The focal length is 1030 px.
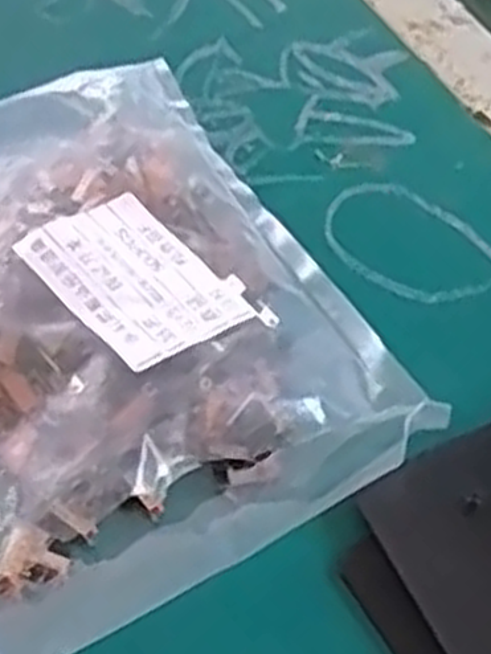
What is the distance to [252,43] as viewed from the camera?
0.46m

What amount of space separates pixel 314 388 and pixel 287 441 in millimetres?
21

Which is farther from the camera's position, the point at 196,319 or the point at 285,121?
the point at 285,121

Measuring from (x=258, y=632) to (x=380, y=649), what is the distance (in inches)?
1.38

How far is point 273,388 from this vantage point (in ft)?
1.10

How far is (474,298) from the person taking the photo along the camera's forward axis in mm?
377

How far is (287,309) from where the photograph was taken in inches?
14.02

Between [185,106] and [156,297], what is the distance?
12.6cm

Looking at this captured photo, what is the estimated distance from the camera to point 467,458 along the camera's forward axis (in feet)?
1.05

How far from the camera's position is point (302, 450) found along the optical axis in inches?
12.80

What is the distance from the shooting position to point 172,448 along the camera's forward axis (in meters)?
0.29

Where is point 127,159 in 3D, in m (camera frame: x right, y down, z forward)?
(-0.045, -0.063, 0.389)

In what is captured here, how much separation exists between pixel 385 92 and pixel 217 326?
175mm

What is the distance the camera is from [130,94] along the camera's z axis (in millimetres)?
412

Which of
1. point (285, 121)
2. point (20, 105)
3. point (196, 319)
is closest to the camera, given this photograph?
point (196, 319)

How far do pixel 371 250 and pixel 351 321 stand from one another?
0.168 ft

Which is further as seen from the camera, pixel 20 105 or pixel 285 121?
pixel 285 121

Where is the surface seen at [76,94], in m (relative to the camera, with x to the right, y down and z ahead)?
(-0.066, -0.090, 0.399)

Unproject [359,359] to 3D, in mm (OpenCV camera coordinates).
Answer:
(37, 11, 338)

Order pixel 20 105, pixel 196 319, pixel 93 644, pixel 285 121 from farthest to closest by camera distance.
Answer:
pixel 285 121
pixel 20 105
pixel 196 319
pixel 93 644

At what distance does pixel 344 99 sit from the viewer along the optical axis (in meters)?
0.44

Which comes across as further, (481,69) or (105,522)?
(481,69)
